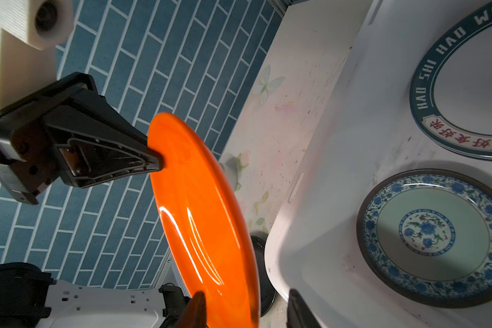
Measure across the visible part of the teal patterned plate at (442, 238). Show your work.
Actual span ~ 14.7 cm
Edge pixels: (422, 302), (459, 174)
Span in pixels = sqrt((459 - 422)**2 + (302 - 174)**2) = 133 px
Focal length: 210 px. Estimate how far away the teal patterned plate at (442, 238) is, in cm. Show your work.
Distance from the camera = focal length * actual span / span in pixels = 210 * 14.7 / 133 = 23.2 cm
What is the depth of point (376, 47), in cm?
23.6
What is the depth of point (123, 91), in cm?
52.6
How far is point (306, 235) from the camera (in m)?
0.274
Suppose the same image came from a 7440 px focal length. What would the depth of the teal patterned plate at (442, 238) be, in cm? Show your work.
Distance from the camera = focal length * actual span / span in pixels = 7440 * 14.7 / 133 = 822.3 cm
